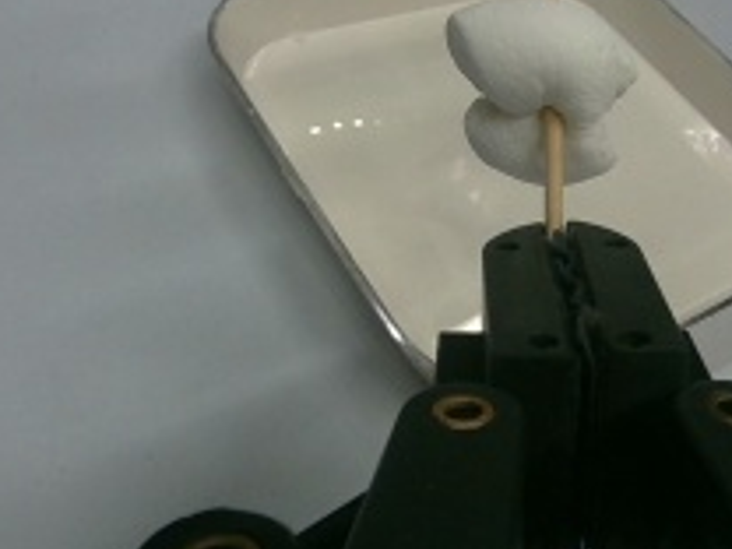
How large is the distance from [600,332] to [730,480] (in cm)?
2.3

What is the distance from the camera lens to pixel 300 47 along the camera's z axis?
23.4 cm

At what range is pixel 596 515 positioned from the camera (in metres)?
0.078

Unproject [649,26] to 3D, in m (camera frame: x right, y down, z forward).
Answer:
(0.097, -0.085, 0.249)

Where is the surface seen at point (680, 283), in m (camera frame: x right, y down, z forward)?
(0.086, 0.002, 0.198)

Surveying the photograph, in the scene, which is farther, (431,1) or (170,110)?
(431,1)

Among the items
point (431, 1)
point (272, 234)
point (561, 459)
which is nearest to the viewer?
point (561, 459)

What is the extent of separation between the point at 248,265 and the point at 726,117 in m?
0.157

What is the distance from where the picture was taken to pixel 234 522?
6.3cm

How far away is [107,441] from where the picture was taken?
0.529 feet

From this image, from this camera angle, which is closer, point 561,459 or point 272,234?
point 561,459

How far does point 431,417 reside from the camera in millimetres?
70

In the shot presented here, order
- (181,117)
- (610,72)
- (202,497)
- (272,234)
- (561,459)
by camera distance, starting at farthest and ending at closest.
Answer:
(181,117), (272,234), (202,497), (610,72), (561,459)

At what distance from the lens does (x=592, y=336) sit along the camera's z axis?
7.9cm

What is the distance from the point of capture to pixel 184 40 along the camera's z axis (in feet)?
0.769

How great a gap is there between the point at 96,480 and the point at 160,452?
0.48 inches

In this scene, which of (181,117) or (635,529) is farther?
(181,117)

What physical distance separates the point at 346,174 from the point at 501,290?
122 mm

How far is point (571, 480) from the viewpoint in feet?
0.250

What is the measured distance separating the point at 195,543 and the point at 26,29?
8.14 inches

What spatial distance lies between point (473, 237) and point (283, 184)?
5.2 centimetres

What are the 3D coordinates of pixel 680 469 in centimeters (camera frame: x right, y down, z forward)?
(2.9, 1.8, 6.6)

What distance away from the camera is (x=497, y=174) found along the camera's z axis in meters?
0.213
